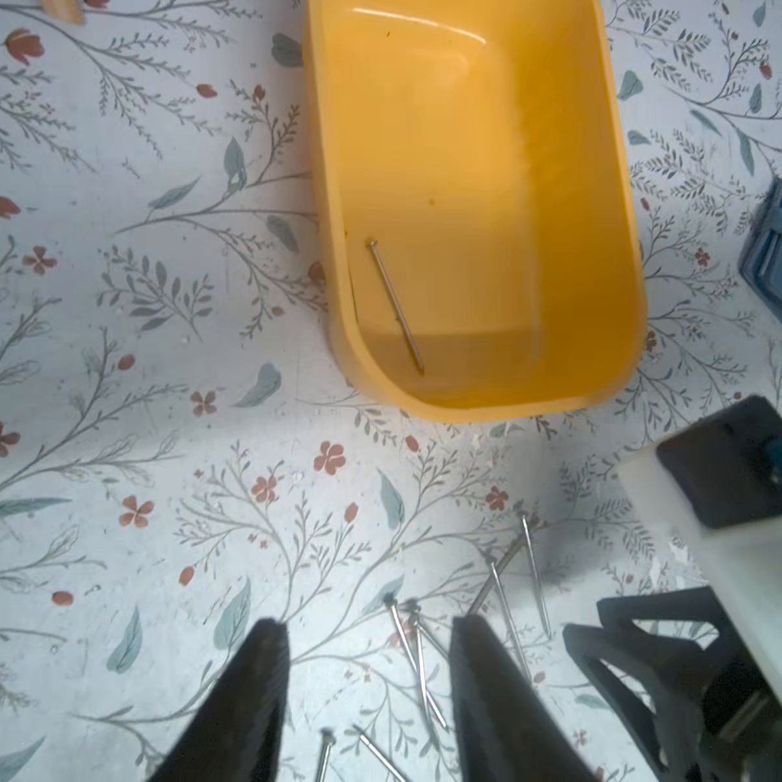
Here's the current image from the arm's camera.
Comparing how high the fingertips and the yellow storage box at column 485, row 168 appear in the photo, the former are lower.
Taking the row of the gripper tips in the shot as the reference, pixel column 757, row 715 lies below it.
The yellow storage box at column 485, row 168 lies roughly 0.269 m from the fingertips.
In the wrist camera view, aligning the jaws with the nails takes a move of 0.030 m right and 0.134 m down.
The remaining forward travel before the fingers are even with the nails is 0.088 m.
